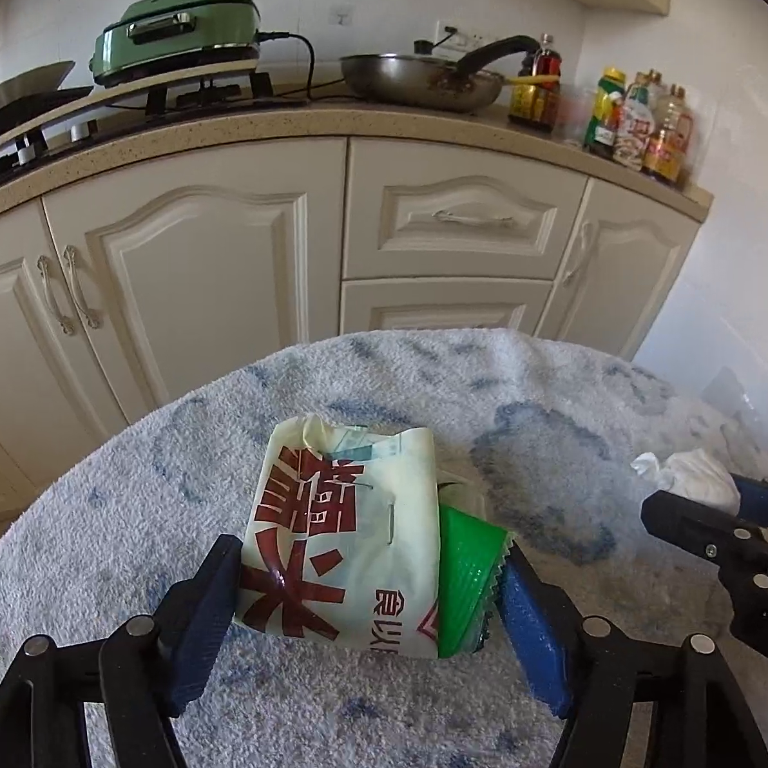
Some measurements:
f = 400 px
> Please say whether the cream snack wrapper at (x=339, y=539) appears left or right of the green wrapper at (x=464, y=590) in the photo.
Left
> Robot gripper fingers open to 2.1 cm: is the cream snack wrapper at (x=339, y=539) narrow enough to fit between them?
No
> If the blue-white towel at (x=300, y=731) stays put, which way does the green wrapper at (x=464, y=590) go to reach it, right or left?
Left
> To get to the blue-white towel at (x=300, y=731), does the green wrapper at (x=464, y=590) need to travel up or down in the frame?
Down
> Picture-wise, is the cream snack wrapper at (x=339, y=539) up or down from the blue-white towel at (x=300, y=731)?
Up
